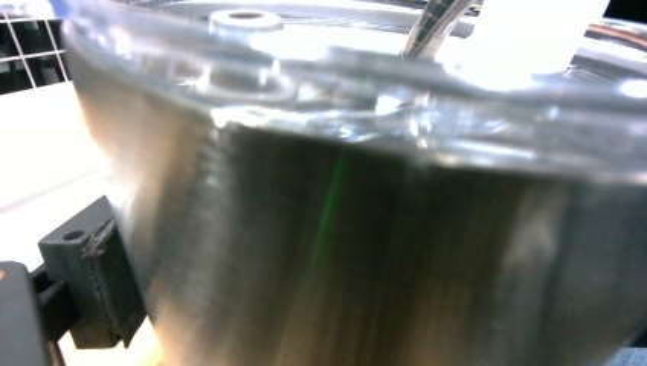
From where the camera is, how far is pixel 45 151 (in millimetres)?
272

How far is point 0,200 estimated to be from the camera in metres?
0.22

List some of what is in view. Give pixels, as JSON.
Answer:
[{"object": "pot wall", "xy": [397, 260]}]

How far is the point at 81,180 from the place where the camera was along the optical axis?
24.5 cm

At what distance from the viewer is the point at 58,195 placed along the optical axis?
22.9 centimetres

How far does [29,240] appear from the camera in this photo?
0.20m
